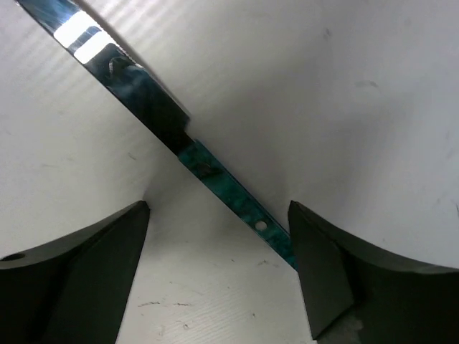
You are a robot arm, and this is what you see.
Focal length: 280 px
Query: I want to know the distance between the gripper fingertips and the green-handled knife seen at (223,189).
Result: 1.1 centimeters.
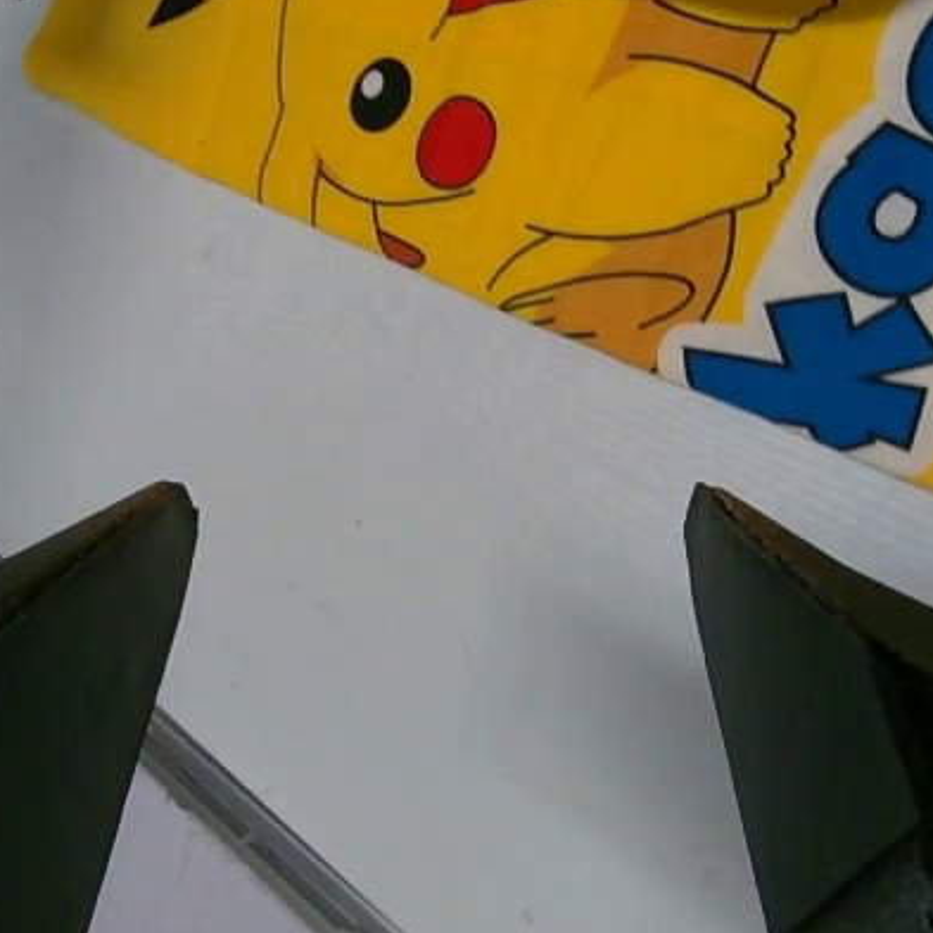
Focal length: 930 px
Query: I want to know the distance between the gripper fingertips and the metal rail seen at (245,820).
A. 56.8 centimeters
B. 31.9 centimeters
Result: B. 31.9 centimeters
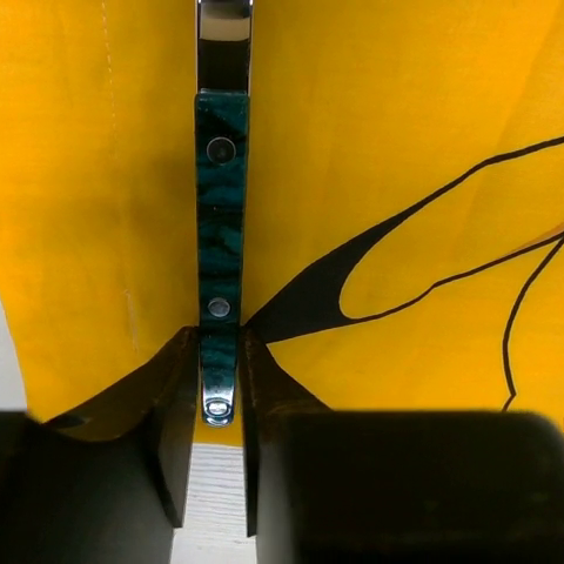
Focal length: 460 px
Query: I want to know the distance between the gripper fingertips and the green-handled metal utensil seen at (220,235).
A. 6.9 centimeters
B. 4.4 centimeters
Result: B. 4.4 centimeters
